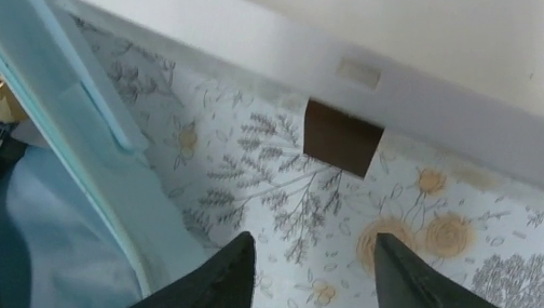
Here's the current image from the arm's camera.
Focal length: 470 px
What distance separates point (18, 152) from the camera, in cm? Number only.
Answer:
32.2
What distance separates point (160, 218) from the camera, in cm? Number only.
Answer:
25.5
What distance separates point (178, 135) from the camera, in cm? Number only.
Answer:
33.8
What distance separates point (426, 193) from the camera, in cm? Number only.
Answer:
30.5
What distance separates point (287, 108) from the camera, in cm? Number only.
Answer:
32.5
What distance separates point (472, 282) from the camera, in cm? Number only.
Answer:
29.4
